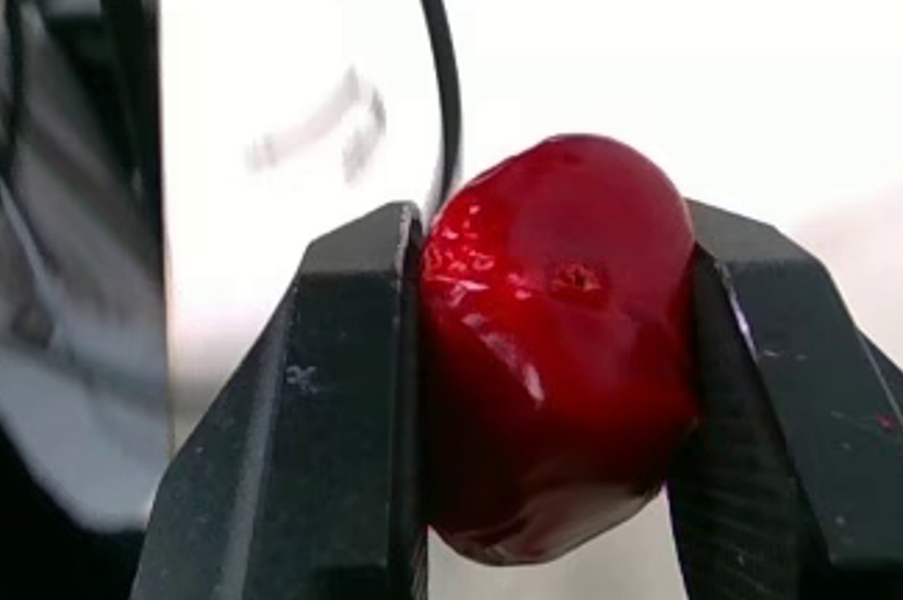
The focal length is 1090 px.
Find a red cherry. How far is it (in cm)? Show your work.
Pixel: (557, 256)
Endpoints: (552, 137), (565, 551)
Size in pixels = √((565 − 552)² + (551 − 137)²) = 414 px
Physical size ≈ 3.1 cm
Distance = focal length × physical size / size in pixels = 1090 × 3.1 / 414 = 8.2 cm
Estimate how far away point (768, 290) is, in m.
0.073
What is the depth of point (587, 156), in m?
0.084
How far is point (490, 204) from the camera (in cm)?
8.1
